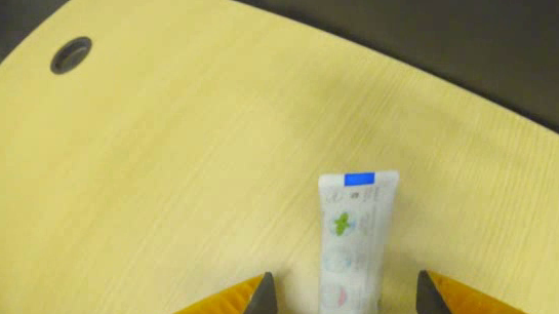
<question>the depth at point x=198, y=51? No need to be exact. Answer in a sentence.</question>
<answer>The camera is 31 cm from point x=198, y=51.</answer>
<question>Give me the range from the camera to the wooden desktop located at x=157, y=183. No need to be exact. Tell me briefly.</question>
<answer>Maybe 25 cm.</answer>
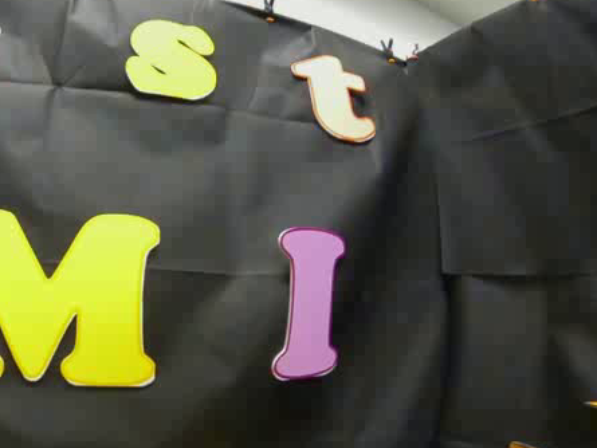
<question>the depth at point x=27, y=238? No need to be exact. Answer in a sentence.</question>
<answer>The camera is 52 cm from point x=27, y=238.</answer>
<question>Give me the range from the camera to point x=381, y=146. No need to be exact. Tell me briefly.</question>
<answer>Maybe 85 cm.</answer>
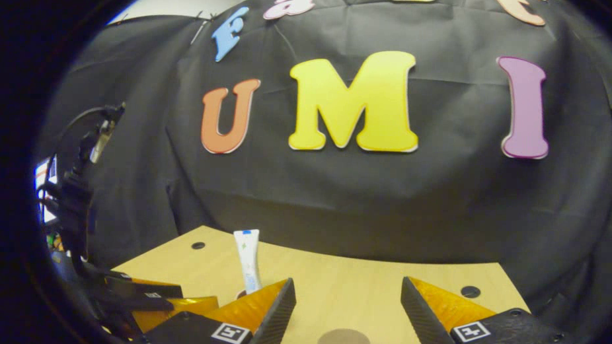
<question>the depth at point x=341, y=32? No need to be exact. Answer in a sentence.</question>
<answer>The camera is 52 cm from point x=341, y=32.</answer>
<question>Give me the range from the camera to point x=184, y=133. No need to be exact. Tell me briefly.</question>
<answer>Maybe 90 cm.</answer>
